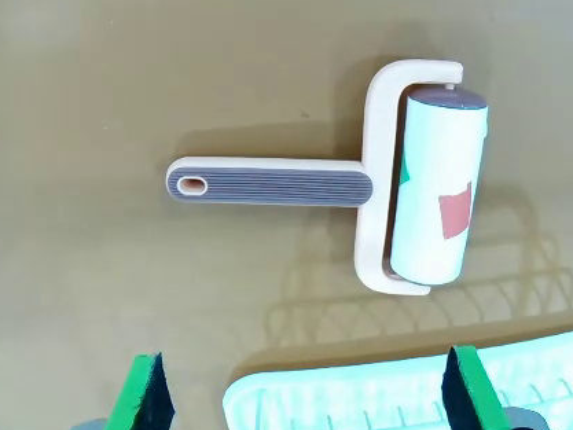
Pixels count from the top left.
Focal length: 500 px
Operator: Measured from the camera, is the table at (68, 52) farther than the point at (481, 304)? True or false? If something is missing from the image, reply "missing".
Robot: false
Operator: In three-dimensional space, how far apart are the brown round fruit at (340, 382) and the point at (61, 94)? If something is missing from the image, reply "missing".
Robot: missing
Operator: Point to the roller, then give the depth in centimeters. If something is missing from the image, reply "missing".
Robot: (436, 188), 25.0 centimeters
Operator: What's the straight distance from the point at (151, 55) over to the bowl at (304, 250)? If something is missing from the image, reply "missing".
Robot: missing
